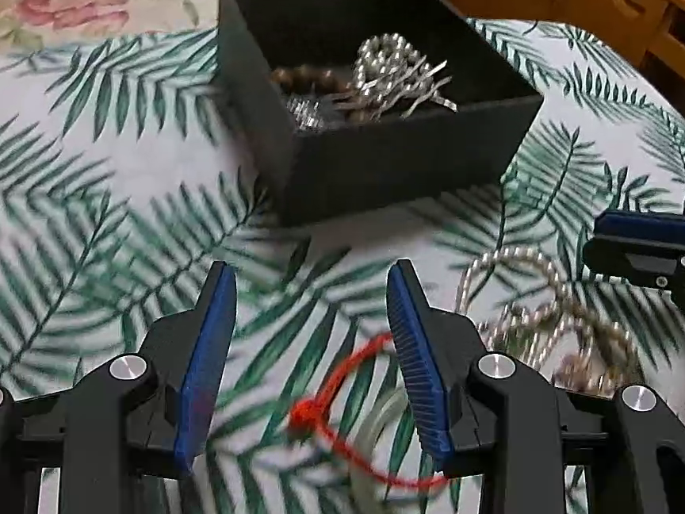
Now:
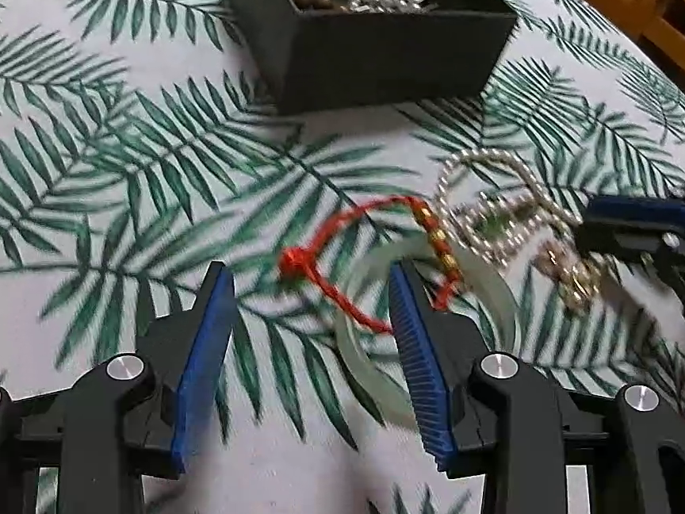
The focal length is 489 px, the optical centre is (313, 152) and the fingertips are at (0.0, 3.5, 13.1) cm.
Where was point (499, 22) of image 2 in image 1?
[522, 109]
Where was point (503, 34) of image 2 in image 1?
[526, 121]
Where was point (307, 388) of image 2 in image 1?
out of view
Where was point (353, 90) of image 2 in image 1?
[363, 196]
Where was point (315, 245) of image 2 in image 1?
[327, 394]
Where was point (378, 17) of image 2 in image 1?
[384, 125]
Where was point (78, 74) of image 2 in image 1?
[60, 182]
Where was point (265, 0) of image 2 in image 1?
[260, 97]
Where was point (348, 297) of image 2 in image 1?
[362, 449]
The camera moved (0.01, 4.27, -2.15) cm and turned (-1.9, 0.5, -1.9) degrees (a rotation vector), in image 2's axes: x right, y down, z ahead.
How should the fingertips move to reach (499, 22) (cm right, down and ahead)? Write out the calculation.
Match in image 1: (522, 109)
Lens distortion: too large to triangulate
Depth by eye ≈ 23.3 cm
Right of the camera ≈ 9.6 cm
Down from the camera ≈ -6.7 cm
From the fingertips = (right, down, depth) − fingertips = (9.6, -6.7, 23.3) − (0.0, 3.5, 13.1) = (9.6, -10.2, 10.2) cm
Between the fingers? no
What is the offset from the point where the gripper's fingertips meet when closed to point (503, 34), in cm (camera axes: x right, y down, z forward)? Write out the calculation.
Match in image 1: (526, 121)
Lens distortion: too large to triangulate
Depth by eye ≈ 24.0 cm
Right of the camera ≈ 10.1 cm
Down from the camera ≈ -6.3 cm
From the fingertips = (right, down, depth) − fingertips = (10.1, -6.3, 24.0) − (0.0, 3.5, 13.1) = (10.1, -9.8, 10.9) cm
Between the fingers? no
